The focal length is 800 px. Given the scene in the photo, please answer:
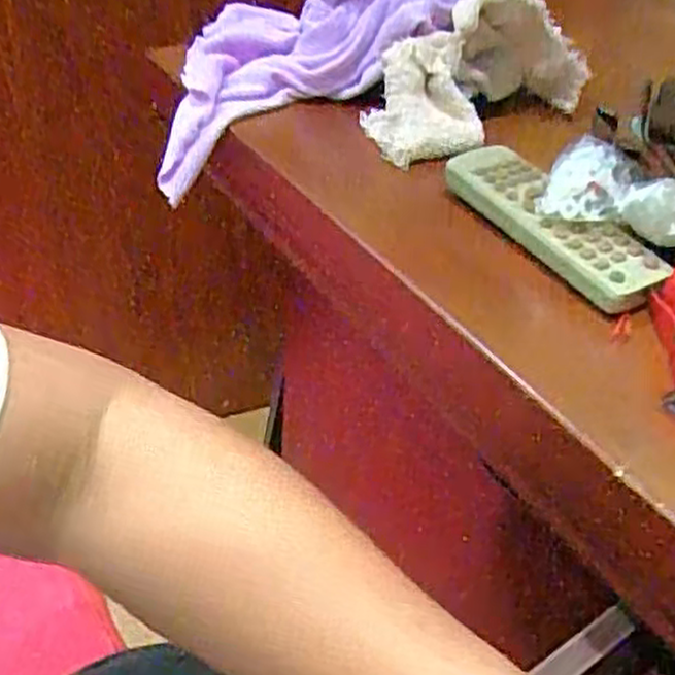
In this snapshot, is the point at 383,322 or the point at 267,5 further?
the point at 267,5

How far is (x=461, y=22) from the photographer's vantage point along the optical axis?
1.469ft

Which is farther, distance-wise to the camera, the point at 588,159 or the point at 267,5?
the point at 267,5

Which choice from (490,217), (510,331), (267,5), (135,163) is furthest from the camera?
(267,5)

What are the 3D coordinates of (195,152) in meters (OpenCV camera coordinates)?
(-0.085, -0.111, 0.472)

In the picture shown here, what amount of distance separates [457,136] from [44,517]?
28.6cm

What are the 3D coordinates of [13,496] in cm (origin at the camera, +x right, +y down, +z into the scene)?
(-11.7, 5.7, 29.4)

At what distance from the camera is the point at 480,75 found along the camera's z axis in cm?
46.1

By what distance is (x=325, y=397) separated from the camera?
1.527 ft

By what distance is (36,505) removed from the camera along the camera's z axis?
0.295 m

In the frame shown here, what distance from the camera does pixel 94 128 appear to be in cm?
48.9

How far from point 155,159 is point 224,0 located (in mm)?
141

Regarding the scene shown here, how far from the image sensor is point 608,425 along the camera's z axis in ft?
0.972

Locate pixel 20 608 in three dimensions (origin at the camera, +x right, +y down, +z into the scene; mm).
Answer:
(-394, 336, 1018)

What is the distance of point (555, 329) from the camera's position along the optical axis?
344 millimetres

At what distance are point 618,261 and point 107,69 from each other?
1.098ft

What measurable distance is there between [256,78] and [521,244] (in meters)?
0.207

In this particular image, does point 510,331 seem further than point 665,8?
No

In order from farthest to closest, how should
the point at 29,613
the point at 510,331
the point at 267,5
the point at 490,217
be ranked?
the point at 29,613 → the point at 267,5 → the point at 490,217 → the point at 510,331

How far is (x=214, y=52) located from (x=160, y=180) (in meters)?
0.093

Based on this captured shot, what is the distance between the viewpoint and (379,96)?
1.509 feet

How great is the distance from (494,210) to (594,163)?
52 mm

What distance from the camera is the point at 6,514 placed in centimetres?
29.7
